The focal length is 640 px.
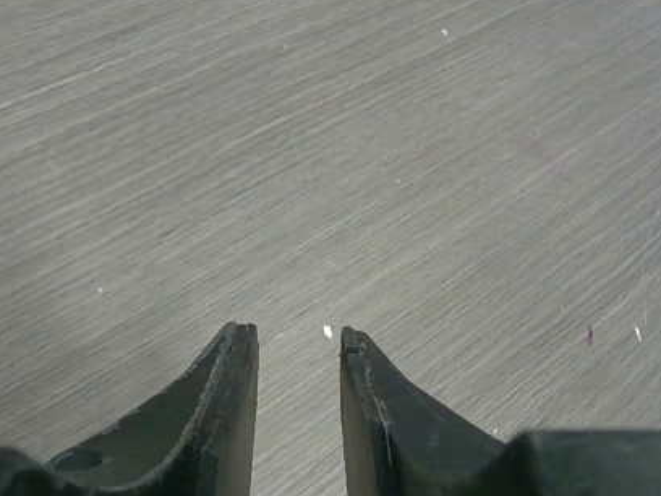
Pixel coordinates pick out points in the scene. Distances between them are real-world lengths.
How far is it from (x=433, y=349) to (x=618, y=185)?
160mm

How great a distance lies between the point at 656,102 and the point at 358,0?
0.205m

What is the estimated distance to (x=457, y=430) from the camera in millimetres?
87

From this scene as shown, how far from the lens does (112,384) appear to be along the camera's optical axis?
0.235 m

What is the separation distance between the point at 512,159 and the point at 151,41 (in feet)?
0.622

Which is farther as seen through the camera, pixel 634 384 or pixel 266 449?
pixel 634 384

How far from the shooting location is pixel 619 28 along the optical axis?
1.305 ft

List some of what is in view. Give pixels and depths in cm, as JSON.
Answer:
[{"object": "bare wood table", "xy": [279, 120], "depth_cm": 28.7}]

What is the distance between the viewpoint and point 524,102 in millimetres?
351

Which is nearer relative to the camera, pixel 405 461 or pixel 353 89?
pixel 405 461

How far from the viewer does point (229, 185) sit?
0.271m

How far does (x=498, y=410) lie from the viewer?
302 millimetres

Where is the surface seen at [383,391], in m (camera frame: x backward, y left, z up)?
(-0.102, -0.008, -0.023)

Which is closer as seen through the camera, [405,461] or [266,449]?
[405,461]

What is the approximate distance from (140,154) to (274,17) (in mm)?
95

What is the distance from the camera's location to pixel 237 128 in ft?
0.911

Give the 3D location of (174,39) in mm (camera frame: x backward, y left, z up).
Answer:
(-274, 67, 90)

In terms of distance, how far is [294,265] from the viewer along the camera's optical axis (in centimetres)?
27.5
